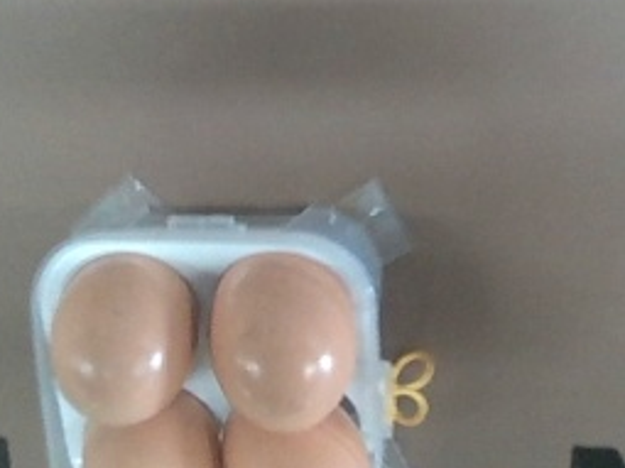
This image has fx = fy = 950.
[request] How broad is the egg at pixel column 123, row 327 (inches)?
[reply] 1.5 in
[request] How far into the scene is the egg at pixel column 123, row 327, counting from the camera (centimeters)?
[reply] 25.7 cm
